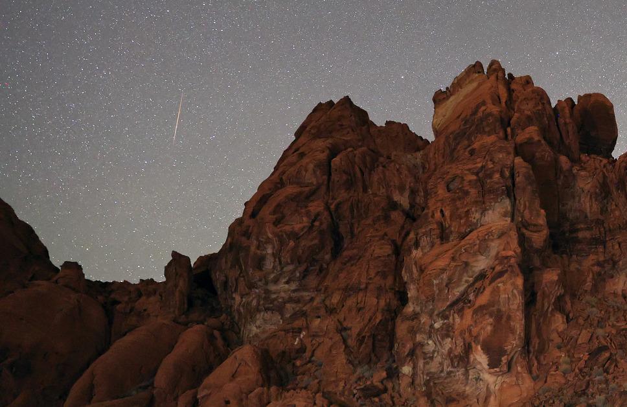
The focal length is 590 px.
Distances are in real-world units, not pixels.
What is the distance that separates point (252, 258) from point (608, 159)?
29.5 metres

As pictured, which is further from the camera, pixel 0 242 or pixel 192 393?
pixel 0 242

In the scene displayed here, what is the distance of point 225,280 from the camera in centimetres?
5003

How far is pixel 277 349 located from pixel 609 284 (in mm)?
23164

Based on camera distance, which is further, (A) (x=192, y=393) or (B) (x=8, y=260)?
(B) (x=8, y=260)

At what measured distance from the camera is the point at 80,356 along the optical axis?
141 feet

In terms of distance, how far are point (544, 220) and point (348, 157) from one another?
17.1 metres

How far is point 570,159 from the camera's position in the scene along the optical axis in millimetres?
46156

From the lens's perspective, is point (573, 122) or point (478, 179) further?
point (573, 122)

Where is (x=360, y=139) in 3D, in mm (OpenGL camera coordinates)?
(4425, 6074, -55438)

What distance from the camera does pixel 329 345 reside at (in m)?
41.6

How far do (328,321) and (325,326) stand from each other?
439 millimetres

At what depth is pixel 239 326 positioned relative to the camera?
4709 cm

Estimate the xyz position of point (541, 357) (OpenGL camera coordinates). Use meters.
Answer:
(13.72, -9.27, -35.44)

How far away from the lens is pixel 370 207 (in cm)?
4722

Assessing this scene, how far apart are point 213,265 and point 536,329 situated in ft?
91.6

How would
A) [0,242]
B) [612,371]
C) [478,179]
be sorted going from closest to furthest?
[612,371]
[478,179]
[0,242]

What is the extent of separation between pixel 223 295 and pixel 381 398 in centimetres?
1759

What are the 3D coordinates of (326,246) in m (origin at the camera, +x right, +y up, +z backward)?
(1.03, -3.35, -45.75)

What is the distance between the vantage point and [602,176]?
42.8 metres

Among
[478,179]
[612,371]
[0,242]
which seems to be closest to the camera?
[612,371]

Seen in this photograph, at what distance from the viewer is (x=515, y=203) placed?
129 ft

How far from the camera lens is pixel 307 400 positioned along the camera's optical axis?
119 ft
